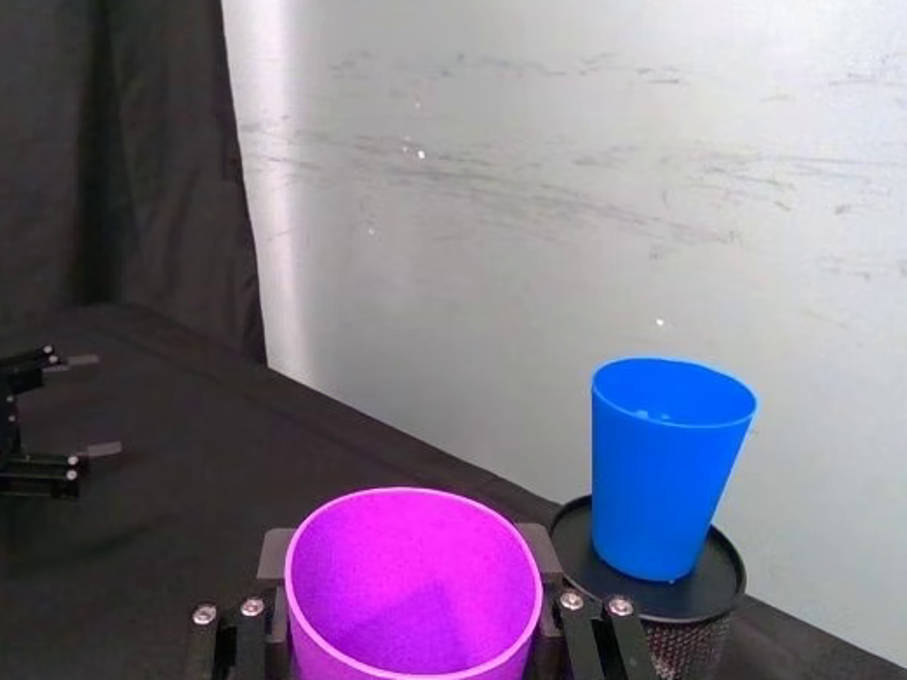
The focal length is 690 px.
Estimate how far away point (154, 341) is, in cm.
78.0
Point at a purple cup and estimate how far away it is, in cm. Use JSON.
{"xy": [411, 581], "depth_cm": 16.7}
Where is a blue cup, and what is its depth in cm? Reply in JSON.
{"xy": [651, 440], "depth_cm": 26.1}
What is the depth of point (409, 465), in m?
0.539
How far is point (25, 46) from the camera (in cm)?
75.6
